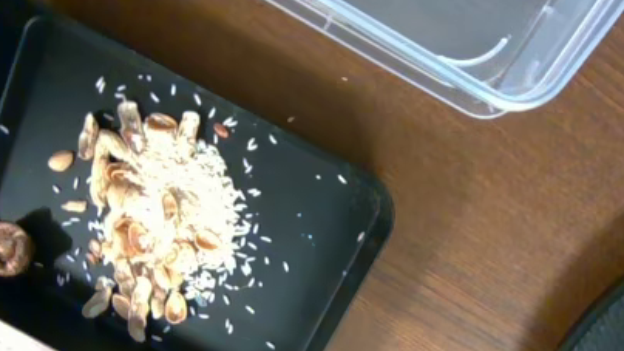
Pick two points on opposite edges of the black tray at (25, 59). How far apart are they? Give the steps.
Real span ≈ 18.5 cm
Opposite edges: (54, 347), (192, 82)
Span in the image = √((192 - 54)² + (347 - 82)²) = 299 px
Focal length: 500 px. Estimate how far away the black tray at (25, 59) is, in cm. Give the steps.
Distance = focal length · real span / span in the image = 500 · 18.5 / 299 = 30.9 cm
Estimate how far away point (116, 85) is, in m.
0.31
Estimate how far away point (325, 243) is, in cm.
31.5
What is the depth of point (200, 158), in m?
0.31
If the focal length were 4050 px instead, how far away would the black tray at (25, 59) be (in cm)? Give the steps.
Distance = focal length · real span / span in the image = 4050 · 18.5 / 299 = 250.6 cm
